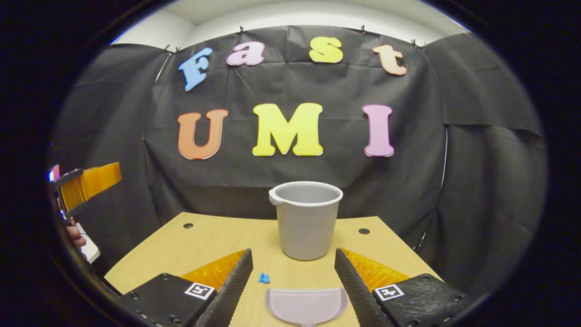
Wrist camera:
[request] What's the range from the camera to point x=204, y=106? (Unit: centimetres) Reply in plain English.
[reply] Point x=204, y=106 lies at roughly 91.4 centimetres from the camera.
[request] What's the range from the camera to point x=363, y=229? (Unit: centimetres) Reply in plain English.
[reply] Point x=363, y=229 lies at roughly 67.3 centimetres from the camera.
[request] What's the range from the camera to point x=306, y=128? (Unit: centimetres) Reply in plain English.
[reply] Point x=306, y=128 lies at roughly 87.8 centimetres from the camera.
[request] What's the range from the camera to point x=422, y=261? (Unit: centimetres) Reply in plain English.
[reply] Point x=422, y=261 lies at roughly 37.6 centimetres from the camera.
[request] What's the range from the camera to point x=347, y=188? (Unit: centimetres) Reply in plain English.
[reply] Point x=347, y=188 lies at roughly 85.0 centimetres from the camera.
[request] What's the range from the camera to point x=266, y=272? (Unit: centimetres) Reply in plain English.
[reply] Point x=266, y=272 lies at roughly 43.2 centimetres from the camera.
